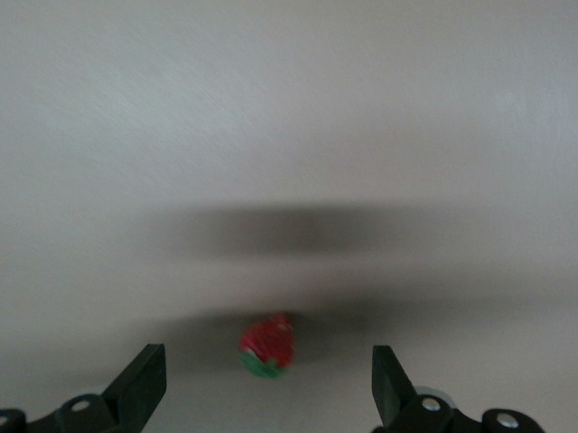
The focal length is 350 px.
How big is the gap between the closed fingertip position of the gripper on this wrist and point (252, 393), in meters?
0.078

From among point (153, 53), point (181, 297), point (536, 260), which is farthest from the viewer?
point (536, 260)

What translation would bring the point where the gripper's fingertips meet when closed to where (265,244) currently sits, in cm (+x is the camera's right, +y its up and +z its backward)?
(-0.5, 4.8, -4.7)

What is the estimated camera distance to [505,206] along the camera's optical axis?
227 mm

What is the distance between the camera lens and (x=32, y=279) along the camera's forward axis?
19.7 centimetres

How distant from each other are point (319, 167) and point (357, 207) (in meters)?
0.034

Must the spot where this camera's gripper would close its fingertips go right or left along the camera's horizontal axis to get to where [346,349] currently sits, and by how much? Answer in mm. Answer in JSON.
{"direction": "right", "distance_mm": 46}

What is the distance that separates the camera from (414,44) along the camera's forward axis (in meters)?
0.204

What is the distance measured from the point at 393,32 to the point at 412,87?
0.034 metres

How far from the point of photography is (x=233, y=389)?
22.1 cm

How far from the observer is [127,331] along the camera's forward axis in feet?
0.682

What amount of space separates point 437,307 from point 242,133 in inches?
6.60

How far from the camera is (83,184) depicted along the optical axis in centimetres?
19.3

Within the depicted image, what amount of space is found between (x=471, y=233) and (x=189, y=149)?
18.4cm

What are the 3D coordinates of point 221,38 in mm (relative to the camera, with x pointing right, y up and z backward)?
(-39, 100, -191)

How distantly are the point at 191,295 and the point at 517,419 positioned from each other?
168mm

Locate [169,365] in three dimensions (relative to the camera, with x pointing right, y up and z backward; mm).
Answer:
(-75, -89, -214)

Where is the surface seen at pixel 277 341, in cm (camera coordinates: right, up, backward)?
(-0.8, -6.9, -19.9)

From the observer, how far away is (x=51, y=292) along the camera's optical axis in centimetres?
19.9

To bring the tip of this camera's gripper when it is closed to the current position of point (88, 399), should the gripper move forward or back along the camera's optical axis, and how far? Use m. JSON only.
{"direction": "back", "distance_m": 0.059}

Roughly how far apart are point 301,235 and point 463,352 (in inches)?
5.55

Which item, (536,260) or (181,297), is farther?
(536,260)

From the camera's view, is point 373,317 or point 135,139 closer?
point 135,139

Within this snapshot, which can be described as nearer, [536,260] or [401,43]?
[401,43]

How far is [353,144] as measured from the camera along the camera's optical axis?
0.685 feet

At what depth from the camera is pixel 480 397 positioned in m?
0.245

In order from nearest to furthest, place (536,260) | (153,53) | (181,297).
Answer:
(153,53) < (181,297) < (536,260)
